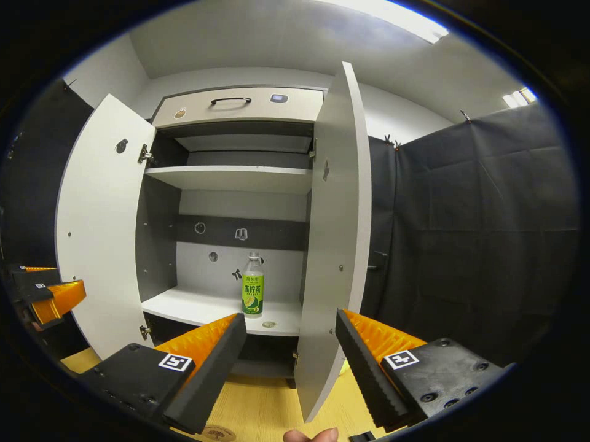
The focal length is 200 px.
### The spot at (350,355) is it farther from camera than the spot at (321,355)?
no

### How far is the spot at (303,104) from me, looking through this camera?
46.8cm

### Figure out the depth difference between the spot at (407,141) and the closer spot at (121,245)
94.2cm

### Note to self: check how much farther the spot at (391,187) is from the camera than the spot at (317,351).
94.0cm

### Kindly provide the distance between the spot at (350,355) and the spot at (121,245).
51.1cm

